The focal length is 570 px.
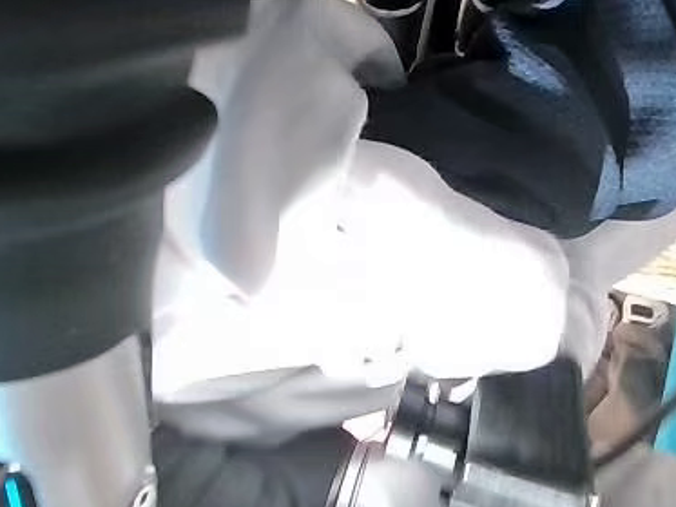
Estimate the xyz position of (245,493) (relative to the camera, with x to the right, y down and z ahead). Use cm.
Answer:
(-2.4, 6.3, 14.6)

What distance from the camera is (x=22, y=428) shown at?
0.083m

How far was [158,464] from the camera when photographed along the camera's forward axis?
0.139 m

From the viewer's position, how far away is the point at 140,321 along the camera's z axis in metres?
0.079

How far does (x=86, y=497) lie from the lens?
9.5 cm

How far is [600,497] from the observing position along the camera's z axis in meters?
0.168

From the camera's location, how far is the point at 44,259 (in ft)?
0.218

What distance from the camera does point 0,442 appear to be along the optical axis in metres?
0.084

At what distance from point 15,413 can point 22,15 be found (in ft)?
0.191

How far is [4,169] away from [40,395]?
0.039 meters

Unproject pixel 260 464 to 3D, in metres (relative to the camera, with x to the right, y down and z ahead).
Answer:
(-0.021, 0.057, 0.150)

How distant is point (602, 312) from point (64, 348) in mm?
143

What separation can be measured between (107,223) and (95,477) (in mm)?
51

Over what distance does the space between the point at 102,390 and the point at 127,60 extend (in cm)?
5.1

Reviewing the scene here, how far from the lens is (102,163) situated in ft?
0.204

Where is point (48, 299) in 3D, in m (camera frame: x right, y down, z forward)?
(-0.037, 0.006, 0.071)

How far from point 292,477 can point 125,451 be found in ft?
0.220

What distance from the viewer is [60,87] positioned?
55 millimetres
